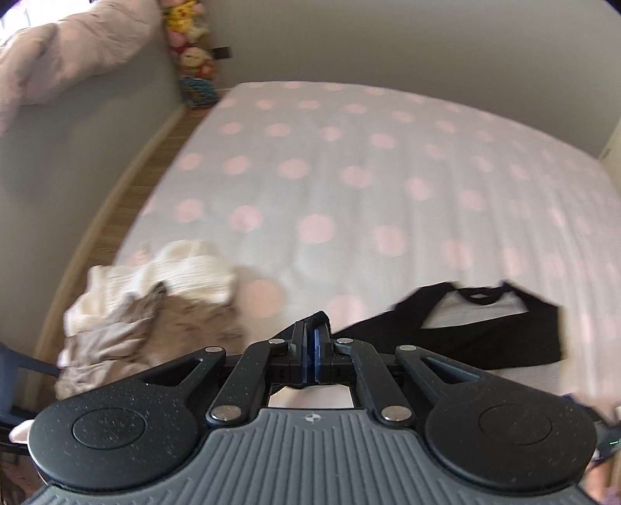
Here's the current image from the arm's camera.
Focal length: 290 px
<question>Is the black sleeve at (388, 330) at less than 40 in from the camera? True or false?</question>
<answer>true</answer>
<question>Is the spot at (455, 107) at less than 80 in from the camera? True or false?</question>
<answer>true</answer>
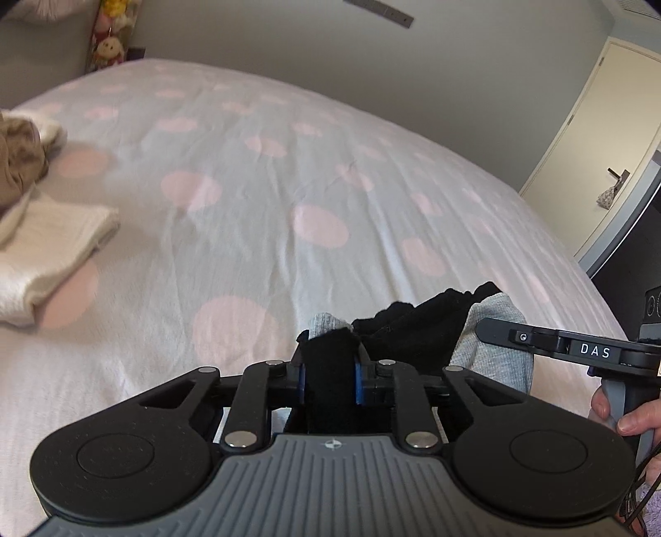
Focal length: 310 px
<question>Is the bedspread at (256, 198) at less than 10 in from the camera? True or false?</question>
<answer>false</answer>
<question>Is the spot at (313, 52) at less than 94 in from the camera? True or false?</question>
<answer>true</answer>
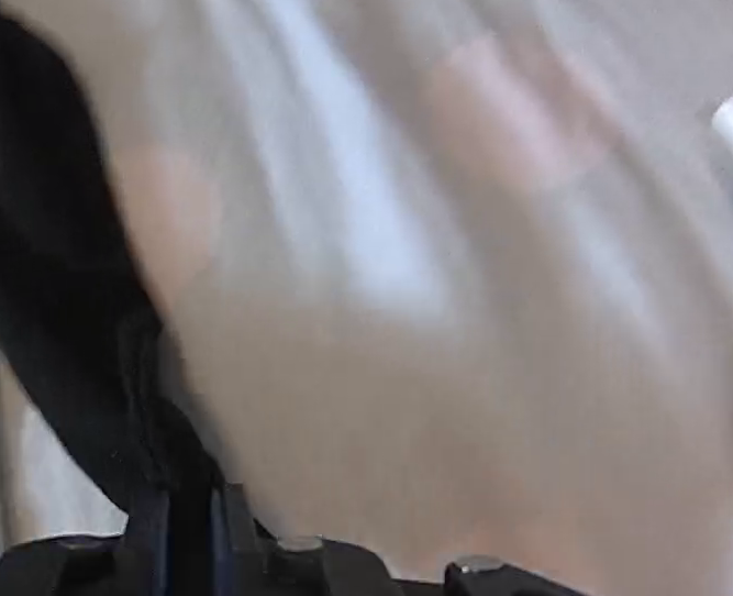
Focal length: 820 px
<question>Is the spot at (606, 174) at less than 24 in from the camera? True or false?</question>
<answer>true</answer>
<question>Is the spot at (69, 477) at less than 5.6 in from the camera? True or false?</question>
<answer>false</answer>
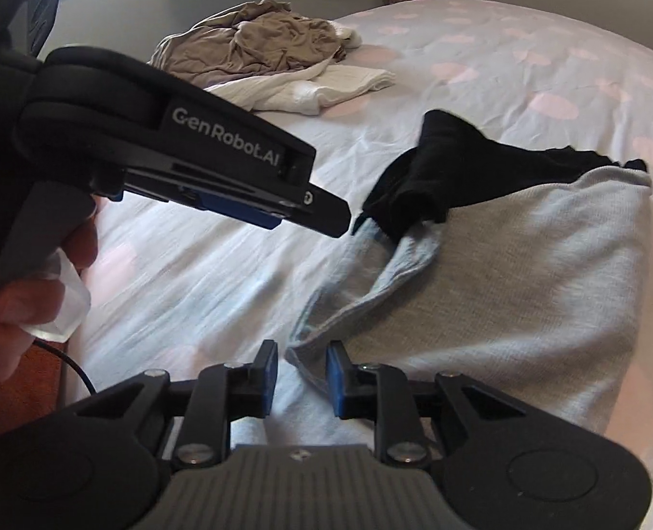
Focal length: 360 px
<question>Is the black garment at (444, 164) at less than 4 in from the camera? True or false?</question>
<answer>false</answer>
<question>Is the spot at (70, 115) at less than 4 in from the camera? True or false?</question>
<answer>true</answer>
